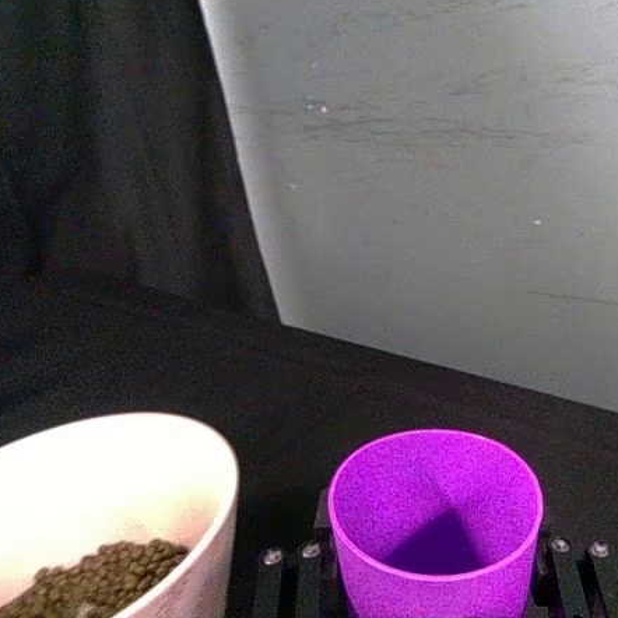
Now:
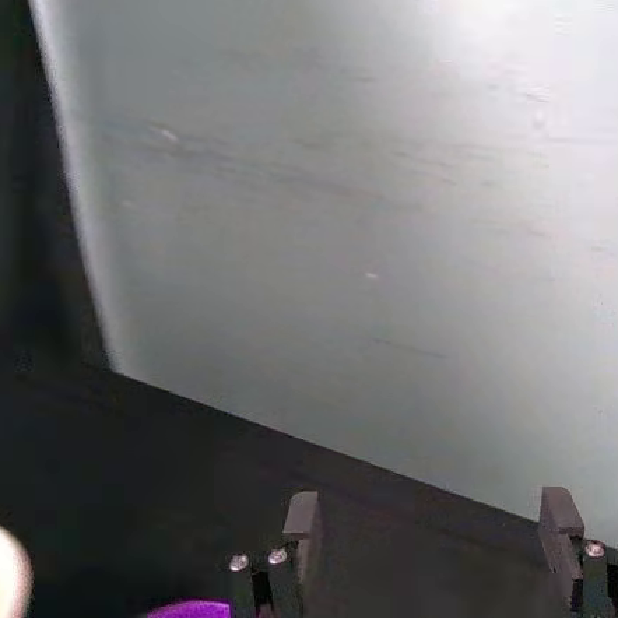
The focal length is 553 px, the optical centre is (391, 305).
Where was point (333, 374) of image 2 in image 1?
[502, 334]
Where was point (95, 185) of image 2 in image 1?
[262, 171]
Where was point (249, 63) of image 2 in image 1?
[397, 19]
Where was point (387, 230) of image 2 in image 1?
[554, 169]
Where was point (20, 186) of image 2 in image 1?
[200, 177]
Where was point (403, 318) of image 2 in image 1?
[577, 265]
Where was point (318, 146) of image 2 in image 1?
[472, 91]
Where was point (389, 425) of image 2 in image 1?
[567, 387]
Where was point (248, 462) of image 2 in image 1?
[431, 395]
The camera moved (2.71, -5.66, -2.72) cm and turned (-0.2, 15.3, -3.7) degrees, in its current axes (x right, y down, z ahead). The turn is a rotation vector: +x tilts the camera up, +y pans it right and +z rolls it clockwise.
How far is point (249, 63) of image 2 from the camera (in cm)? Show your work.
Match in image 1: (397, 19)
Lens distortion: small
With the camera's turn undone = (397, 19) rotated by (0.2, -15.3, 3.7) degrees = (266, 4)
Disparity in y = 4 - 63 = -59 px
Pixels from centre = 4 - 305 = -301 px
Depth = (focal length · move down - pixels from centre · move ahead) / disparity = (553 · (-5.66) - (-301) · (-2.72)) / (-59) = (-3129.98 - 818.72) / (-59) = -3948.7 / (-59) = 66.9 cm
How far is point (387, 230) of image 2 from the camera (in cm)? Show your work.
Match in image 1: (554, 169)
Lens distortion: small
With the camera's turn undone = (554, 169) rotated by (0.2, -15.3, 3.7) degrees = (410, 178)
Disparity in y = 178 - 230 = -52 px
Pixels from centre = 178 - 305 = -127 px
Depth = (focal length · move down - pixels from centre · move ahead) / disparity = (553 · (-5.66) - (-127) · (-2.72)) / (-52) = (-3129.98 - 345.44) / (-52) = -3475.42 / (-52) = 66.8 cm
